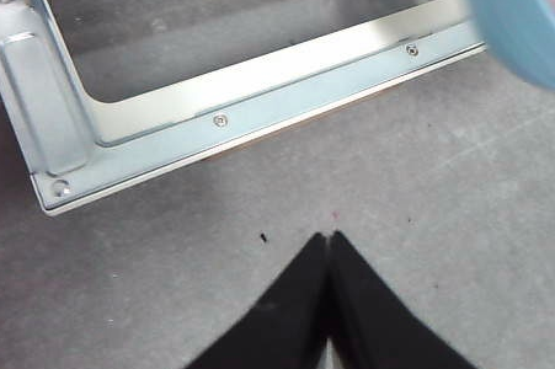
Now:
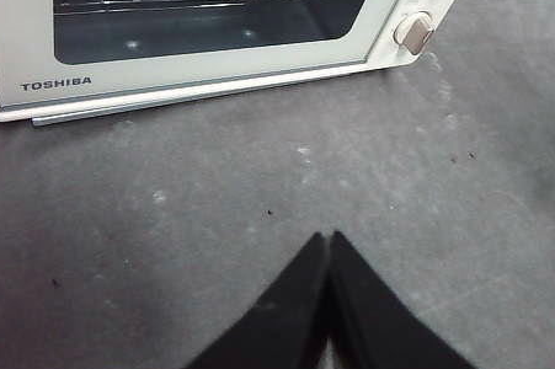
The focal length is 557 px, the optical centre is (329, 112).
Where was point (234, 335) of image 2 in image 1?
on the gripper
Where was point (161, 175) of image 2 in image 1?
[158, 0]
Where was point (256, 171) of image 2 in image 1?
out of view
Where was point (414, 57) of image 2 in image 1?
out of view
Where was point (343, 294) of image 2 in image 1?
on the gripper
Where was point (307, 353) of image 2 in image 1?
on the gripper
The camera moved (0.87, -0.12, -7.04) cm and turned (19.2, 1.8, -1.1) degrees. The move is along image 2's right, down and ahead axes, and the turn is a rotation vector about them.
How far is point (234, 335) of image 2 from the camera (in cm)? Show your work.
In image 1: it moves with the camera, so can't triangulate
Depth by eye ≈ 8.9 cm
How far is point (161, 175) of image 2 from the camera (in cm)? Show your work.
In image 1: (158, 0)
Lens distortion: small
Without the rotation = (158, 0) rotated by (-19.2, -1.8, 1.1) degrees = (141, 185)
Parallax in x = 141 − 161 = -20 px
Pixels from centre = 141 − 329 = -188 px
Depth = (focal length × move right − pixels from centre × move ahead) / parallax = (557 × 0.87 − (-188) × (-7.04)) / (-20) = (484.59 − 1323.52) / (-20) = -838.93 / (-20) = 41.9 cm
